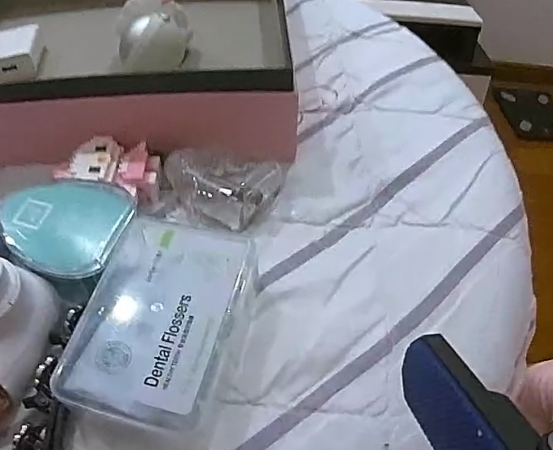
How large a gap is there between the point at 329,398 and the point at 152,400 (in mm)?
72

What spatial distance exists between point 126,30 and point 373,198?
191mm

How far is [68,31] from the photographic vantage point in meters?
0.385

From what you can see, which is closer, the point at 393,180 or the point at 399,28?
the point at 393,180

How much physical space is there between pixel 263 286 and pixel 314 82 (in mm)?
168

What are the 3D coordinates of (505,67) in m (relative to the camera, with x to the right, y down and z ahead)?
(0.839, -0.538, 1.612)

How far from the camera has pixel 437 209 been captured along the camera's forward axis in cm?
26.3

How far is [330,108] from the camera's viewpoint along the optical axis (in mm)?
318

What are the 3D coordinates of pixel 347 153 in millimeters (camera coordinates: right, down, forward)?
(41, -40, 289)

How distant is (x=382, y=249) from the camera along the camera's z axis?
0.800ft

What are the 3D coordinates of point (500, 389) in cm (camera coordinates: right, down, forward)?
(10.4, 7.4, 20.5)

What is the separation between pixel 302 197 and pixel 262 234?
3.3cm

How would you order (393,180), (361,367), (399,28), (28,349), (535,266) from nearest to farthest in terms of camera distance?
(28,349) → (361,367) → (393,180) → (399,28) → (535,266)

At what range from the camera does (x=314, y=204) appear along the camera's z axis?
26.2cm

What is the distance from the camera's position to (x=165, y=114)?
10.15 inches

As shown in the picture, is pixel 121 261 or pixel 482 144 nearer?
pixel 121 261

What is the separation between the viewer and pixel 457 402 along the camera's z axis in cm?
8.9

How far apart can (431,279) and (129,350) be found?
14.2cm

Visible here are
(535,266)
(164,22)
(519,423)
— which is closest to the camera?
(519,423)

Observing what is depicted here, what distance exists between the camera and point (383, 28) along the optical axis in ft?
1.293

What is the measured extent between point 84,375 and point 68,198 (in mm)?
95

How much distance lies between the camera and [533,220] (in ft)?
4.034

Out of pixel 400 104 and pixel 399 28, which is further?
pixel 399 28
